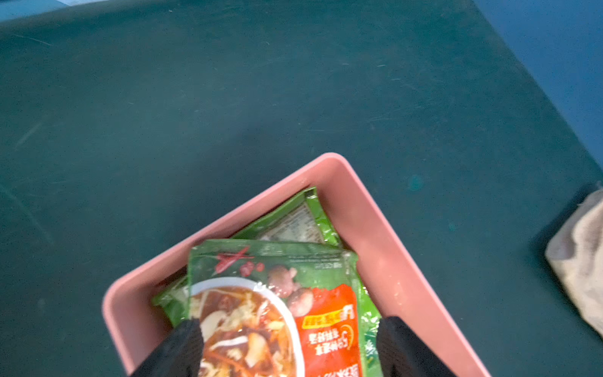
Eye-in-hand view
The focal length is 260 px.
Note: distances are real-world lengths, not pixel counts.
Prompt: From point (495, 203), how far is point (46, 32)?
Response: 20.1 in

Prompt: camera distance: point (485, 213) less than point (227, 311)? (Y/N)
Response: N

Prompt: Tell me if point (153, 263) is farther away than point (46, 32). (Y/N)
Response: N

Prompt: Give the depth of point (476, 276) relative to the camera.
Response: 10.4 in

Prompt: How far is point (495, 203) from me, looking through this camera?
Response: 11.8 in

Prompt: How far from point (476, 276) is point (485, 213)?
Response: 2.7 in

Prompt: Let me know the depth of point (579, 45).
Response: 12.6 in

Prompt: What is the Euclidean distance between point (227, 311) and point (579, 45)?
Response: 18.0 in

